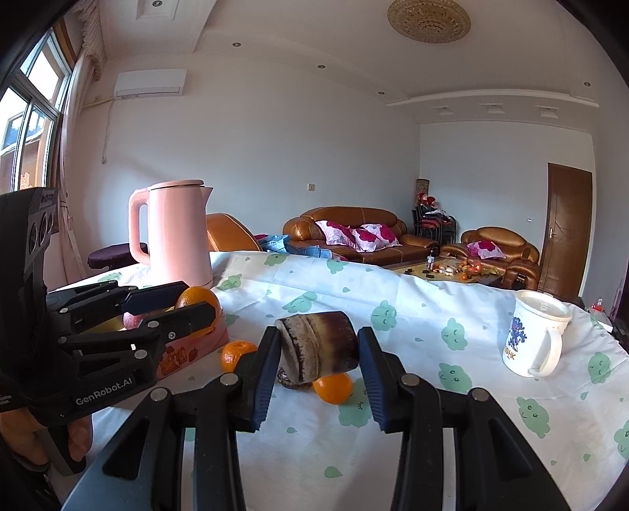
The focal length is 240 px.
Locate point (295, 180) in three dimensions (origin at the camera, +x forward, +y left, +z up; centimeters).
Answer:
(286.7, 27.5, 112.7)

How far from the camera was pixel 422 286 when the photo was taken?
0.401m

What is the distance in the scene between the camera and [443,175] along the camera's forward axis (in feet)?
12.606

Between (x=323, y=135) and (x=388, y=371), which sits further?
(x=323, y=135)

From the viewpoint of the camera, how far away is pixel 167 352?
0.218 metres

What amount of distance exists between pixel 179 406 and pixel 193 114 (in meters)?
2.851

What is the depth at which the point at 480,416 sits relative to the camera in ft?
0.169

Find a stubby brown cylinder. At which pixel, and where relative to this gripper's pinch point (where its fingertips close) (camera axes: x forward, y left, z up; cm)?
[319, 348], offset (-2.1, 0.0, 0.0)

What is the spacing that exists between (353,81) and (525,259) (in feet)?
11.862

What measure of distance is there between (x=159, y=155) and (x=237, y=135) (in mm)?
907

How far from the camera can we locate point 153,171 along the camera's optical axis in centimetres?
189.3

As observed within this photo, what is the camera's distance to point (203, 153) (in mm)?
2154

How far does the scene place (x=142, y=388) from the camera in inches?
3.21

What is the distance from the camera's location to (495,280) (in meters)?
1.729

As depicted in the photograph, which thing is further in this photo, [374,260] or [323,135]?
[323,135]

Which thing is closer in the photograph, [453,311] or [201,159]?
[453,311]

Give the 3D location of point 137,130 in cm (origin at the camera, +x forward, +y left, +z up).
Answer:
(163.5, 183.7, 143.3)

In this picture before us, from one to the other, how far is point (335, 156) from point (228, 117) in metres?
1.559

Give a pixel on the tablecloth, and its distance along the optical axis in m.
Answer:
[485,363], 0.253 m

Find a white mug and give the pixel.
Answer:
[535, 334]

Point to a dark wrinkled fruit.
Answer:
(293,376)
